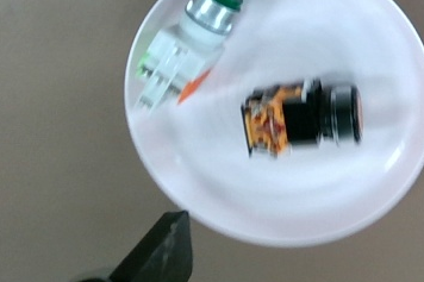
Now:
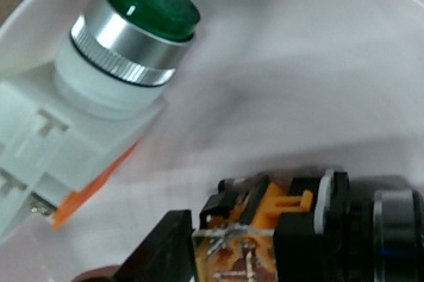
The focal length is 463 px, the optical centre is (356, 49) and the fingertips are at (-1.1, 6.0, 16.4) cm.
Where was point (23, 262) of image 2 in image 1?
[158, 131]
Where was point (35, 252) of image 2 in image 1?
[165, 125]
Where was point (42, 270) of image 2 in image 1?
[166, 136]
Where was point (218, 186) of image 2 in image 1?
[253, 90]
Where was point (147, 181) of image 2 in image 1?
[215, 92]
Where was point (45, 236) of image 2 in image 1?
[170, 114]
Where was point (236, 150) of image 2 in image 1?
[261, 72]
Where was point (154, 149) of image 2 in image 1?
[219, 74]
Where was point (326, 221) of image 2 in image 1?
[307, 96]
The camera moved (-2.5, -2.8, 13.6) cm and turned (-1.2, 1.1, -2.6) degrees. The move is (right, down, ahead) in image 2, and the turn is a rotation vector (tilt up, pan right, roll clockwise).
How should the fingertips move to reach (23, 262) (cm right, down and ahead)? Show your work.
Match in image 1: (158, 131)
Lens distortion: small
With the camera's turn undone = (158, 131) rotated by (1.2, -1.1, 2.6) degrees = (145, 112)
Shift in y = 112 - 262 = -150 px
Pixels from centre = 112 - 49 = 63 px
Depth = (focal length × move down - pixels from centre × move ahead) / shift = (463 × (-2.8) - 63 × 13.6) / (-150) = (-1296.4 - 856.8) / (-150) = -2153.2 / (-150) = 14.4 cm
Right of the camera ≈ -10.5 cm
Down from the camera ≈ 6.7 cm
Offset = (right, down, depth) - fingertips = (-10.5, 6.7, 14.4) - (-1.1, 6.0, 16.4) = (-9.4, 0.7, -2.0) cm
Between the fingers? no
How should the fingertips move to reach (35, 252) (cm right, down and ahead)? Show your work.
Match in image 1: (165, 125)
Lens distortion: small
With the camera's turn undone = (165, 125) rotated by (1.2, -1.1, 2.6) degrees = (152, 107)
Shift in y = 107 - 252 = -145 px
Pixels from centre = 107 - 49 = 58 px
Depth = (focal length × move down - pixels from centre × move ahead) / shift = (463 × (-2.8) - 58 × 13.6) / (-145) = (-1296.4 - 788.8) / (-145) = -2085.2 / (-145) = 14.4 cm
Right of the camera = (x - centre x) × depth / focal length = (35 - 356) × 14.4 / 463 = -10.0 cm
Down from the camera = (y - centre y) × depth / focal length = (252 - 49) × 14.4 / 463 = 6.3 cm
Offset = (right, down, depth) - fingertips = (-10.0, 6.3, 14.4) - (-1.1, 6.0, 16.4) = (-8.9, 0.3, -2.0) cm
Between the fingers? no
